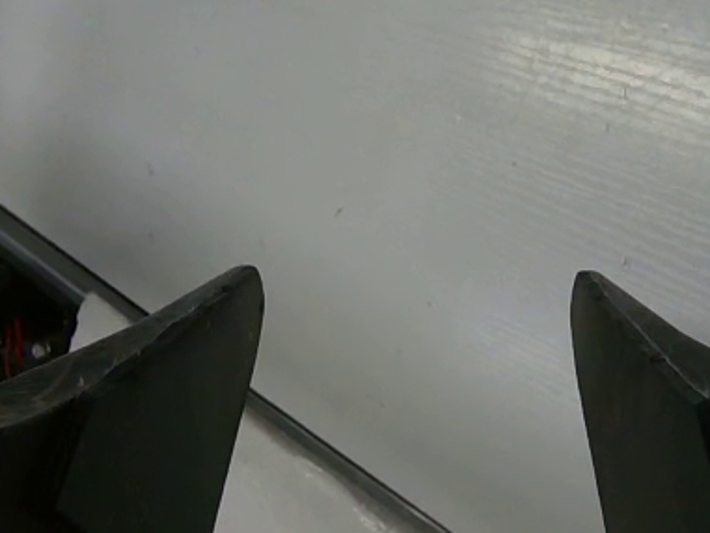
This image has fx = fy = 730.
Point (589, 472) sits 27.2 centimetres from the camera.
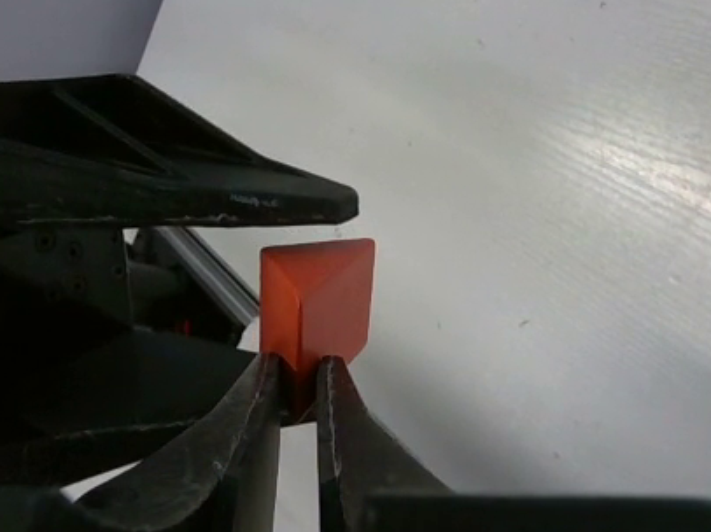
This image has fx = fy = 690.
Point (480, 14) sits 43.8 centimetres from the camera.
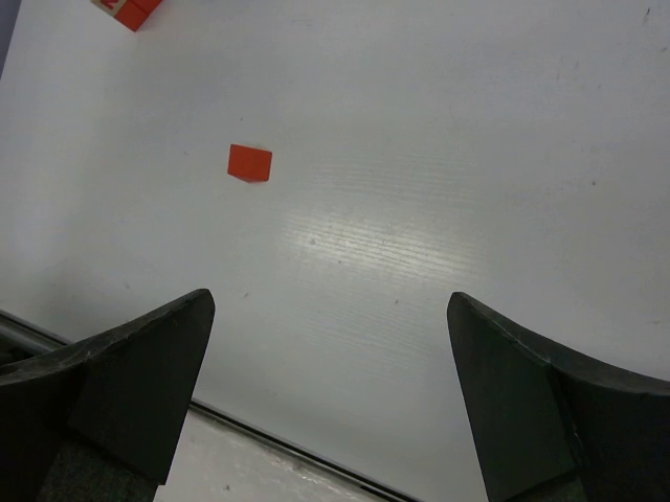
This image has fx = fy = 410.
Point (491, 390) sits 10.4 centimetres from the camera.
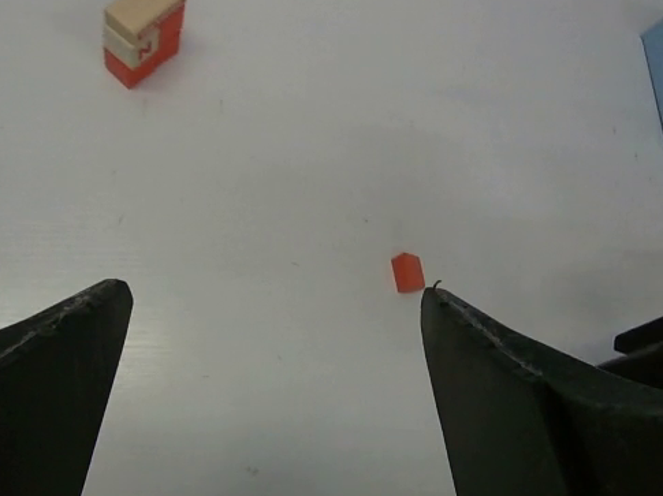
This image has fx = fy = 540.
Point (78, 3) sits 43.5 centimetres from the camera.
